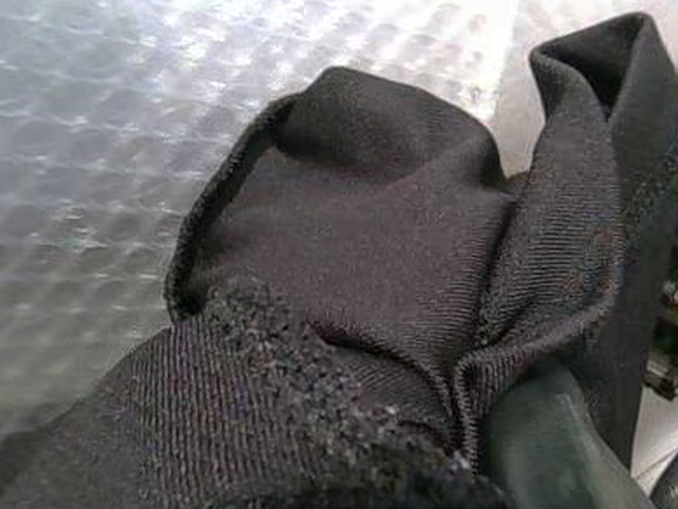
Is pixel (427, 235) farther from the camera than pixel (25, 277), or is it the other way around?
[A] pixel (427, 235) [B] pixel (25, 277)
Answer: [B] pixel (25, 277)
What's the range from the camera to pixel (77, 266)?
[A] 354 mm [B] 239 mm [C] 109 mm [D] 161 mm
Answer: [D] 161 mm
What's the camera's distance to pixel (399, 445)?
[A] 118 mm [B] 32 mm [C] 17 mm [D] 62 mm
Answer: [D] 62 mm
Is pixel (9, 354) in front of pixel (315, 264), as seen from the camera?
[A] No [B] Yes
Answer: [A] No
